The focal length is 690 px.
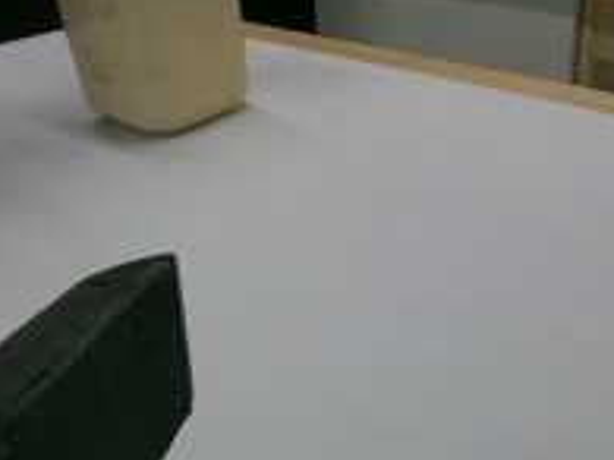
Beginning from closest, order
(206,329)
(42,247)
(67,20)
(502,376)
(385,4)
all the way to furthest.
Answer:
(502,376)
(206,329)
(42,247)
(67,20)
(385,4)

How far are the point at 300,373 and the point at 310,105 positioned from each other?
0.26 meters

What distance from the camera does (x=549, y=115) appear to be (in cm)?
41.0

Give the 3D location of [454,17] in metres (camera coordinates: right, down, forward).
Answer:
(0.364, -0.521, 1.643)

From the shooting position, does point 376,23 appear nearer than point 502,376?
No

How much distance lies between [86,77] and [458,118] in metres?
0.23

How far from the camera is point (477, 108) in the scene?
0.43 m

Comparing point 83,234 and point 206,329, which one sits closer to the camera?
point 206,329

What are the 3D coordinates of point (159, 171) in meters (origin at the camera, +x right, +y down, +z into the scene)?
(-0.077, -0.031, 0.390)

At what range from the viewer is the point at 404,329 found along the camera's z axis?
247mm

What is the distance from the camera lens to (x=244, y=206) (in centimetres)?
34.4

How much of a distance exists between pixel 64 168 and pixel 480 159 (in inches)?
8.95

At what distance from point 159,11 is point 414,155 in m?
0.16

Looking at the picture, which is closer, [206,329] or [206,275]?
[206,329]

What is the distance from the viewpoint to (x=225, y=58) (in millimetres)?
432

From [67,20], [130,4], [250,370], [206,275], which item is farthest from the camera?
[67,20]

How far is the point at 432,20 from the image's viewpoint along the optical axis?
1.69 meters

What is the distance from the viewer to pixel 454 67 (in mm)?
547

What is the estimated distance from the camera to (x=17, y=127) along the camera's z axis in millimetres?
465

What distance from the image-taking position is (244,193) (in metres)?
0.36

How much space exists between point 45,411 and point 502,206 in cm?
27.7

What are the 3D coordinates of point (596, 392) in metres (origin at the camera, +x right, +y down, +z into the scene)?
(0.093, 0.052, 0.206)

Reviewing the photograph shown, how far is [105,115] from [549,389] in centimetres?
33.3
